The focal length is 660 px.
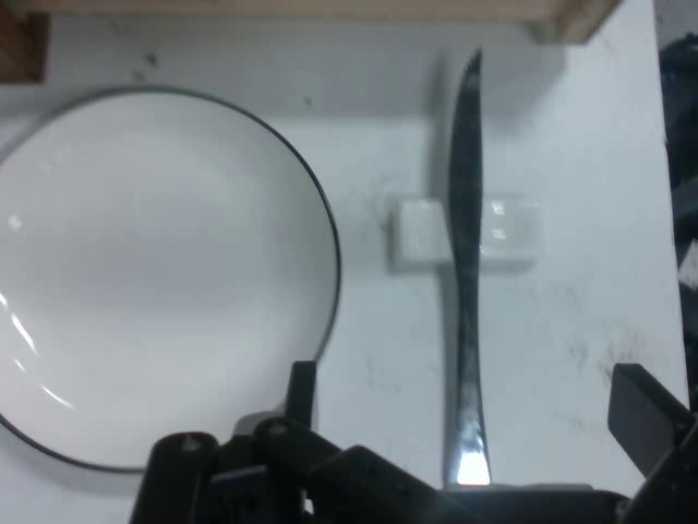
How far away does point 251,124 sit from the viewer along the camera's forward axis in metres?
0.318

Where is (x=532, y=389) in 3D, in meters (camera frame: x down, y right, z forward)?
(0.063, 0.089, 0.324)

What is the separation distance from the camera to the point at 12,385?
0.991 ft

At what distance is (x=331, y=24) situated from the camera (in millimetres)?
353

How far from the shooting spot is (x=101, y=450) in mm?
301

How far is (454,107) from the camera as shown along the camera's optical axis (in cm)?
34.8

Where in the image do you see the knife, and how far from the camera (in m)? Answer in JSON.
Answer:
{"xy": [467, 295], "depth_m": 0.326}

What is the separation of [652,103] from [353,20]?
0.539ft

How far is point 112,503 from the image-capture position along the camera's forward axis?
0.308 metres

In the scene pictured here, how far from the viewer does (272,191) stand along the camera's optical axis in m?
0.329

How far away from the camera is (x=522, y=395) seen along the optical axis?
1.060 ft

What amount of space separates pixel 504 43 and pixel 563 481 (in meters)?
0.226

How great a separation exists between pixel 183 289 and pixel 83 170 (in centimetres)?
7.6

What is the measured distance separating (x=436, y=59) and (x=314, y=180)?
10.2 centimetres

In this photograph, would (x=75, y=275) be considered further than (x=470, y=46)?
No

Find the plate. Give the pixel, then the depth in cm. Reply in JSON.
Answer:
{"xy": [154, 272], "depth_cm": 32.5}

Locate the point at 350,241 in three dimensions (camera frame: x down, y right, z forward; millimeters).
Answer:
(-10, 0, 333)
